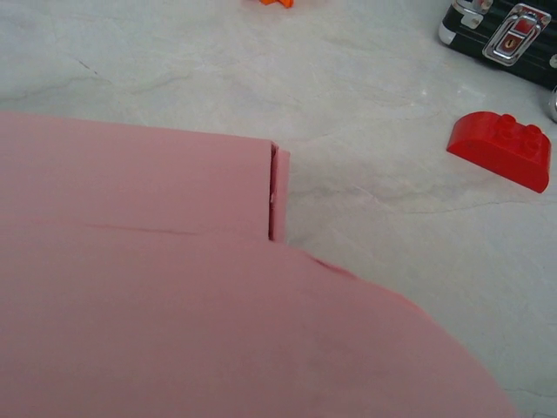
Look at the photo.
Direction check: does moving the small red block at pixel (513, 150) to the plain pink thin-cardboard paper box at pixel (70, 170) mean going left or right in the image?
Answer: Left
For grasp planning: is the width of the small red block at pixel (513, 150) more than 1.5 cm?
Answer: Yes
